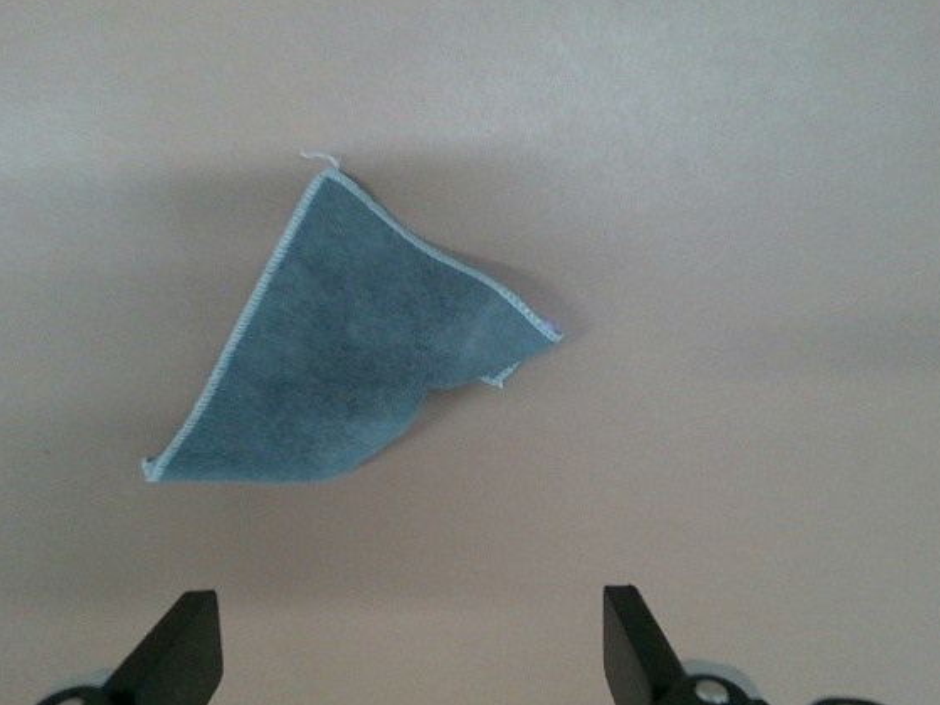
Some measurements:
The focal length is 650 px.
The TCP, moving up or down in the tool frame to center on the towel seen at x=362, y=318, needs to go 5.9 cm up.
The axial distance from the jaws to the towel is 20.9 cm.
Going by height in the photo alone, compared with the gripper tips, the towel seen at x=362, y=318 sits higher.
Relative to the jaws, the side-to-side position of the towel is 4.1 cm to the left.
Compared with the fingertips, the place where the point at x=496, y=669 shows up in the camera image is lower.
